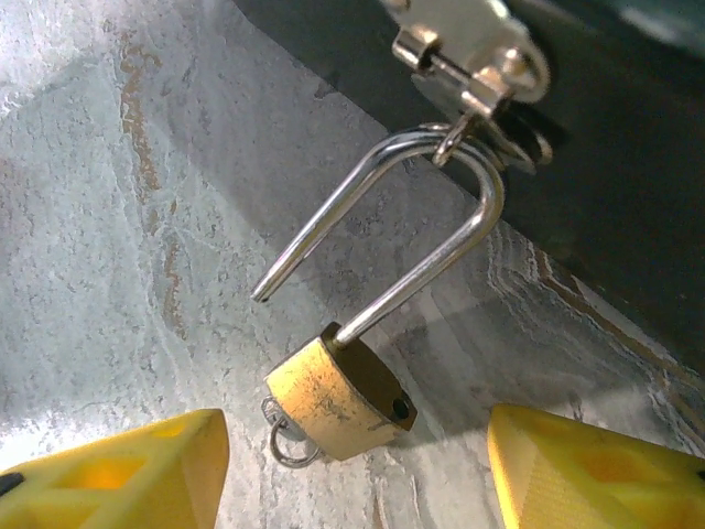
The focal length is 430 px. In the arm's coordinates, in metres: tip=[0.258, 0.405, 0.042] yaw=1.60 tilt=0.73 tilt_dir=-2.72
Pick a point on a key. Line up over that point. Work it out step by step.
Key: at (289, 441)
Where the gripper would land: (360, 427)
Gap right in the image ≈ -0.029 m
Gap up in the image ≈ -0.007 m
Image right, in the arm's axes = (cos(yaw), sin(yaw)) = (cos(1.60), sin(1.60)) = (-0.029, 1.000)
Image up, in the arm's axes = (-sin(yaw), cos(yaw)) = (-1.000, -0.029)
Move = gap right * image right + gap up * image up = -0.029 * (-0.029, 1.000) + (-0.007) * (-1.000, -0.029) = (0.008, -0.029) m
Goal = tip + move = (0.258, 0.405) + (0.008, -0.029) = (0.266, 0.376) m
Distance to move = sqrt(0.008^2 + (-0.029)^2) = 0.030 m
Already lined up (within 0.02 m)? 0.030 >= 0.02, so no
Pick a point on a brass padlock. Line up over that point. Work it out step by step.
Brass padlock: at (336, 397)
Where the gripper would land: (360, 427)
Gap right in the image ≈ -0.005 m
Gap up in the image ≈ 0.007 m
Image right, in the arm's axes = (cos(yaw), sin(yaw)) = (cos(1.60), sin(1.60)) = (-0.029, 1.000)
Image up, in the arm's axes = (-sin(yaw), cos(yaw)) = (-1.000, -0.029)
Move = gap right * image right + gap up * image up = -0.005 * (-0.029, 1.000) + 0.007 * (-1.000, -0.029) = (-0.007, -0.005) m
Goal = tip + move = (0.258, 0.405) + (-0.007, -0.005) = (0.251, 0.400) m
Distance to move = sqrt((-0.007)^2 + (-0.005)^2) = 0.009 m
Already lined up (within 0.02 m)? 0.009 < 0.02, so yes
